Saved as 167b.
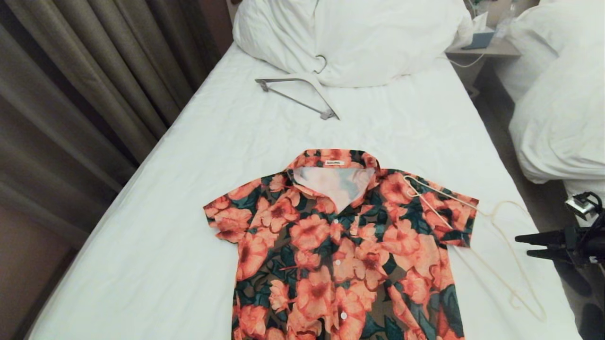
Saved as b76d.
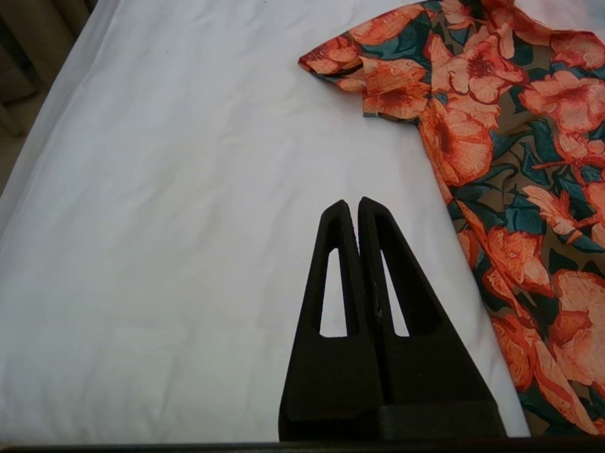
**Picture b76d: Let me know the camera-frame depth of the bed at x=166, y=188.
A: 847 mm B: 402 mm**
B

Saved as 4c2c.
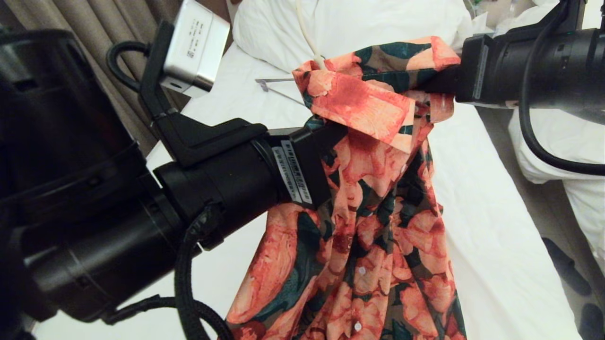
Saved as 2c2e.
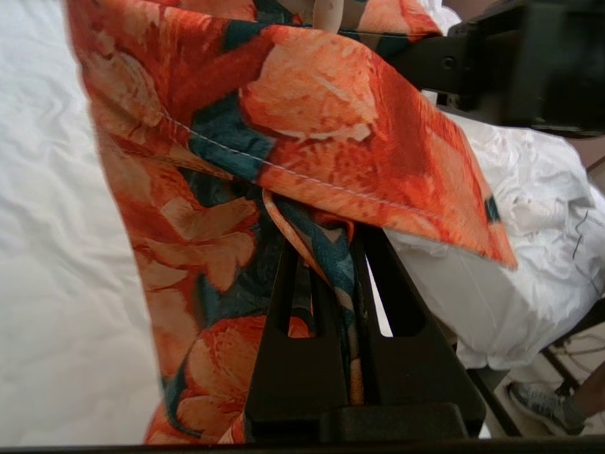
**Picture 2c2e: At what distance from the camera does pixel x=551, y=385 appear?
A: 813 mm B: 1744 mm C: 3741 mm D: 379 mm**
B

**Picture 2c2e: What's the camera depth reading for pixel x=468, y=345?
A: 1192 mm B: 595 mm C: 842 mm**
A

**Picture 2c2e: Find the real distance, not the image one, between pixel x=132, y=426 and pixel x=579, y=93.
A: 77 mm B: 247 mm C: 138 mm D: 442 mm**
D

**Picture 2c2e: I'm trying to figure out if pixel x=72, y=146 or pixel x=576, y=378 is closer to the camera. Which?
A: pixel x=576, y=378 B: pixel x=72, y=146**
B

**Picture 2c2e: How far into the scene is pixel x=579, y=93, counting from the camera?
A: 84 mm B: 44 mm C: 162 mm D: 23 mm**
C

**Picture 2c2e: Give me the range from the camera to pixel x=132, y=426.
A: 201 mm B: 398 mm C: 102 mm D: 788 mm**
B

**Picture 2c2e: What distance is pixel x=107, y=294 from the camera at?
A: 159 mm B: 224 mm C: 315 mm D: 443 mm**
D

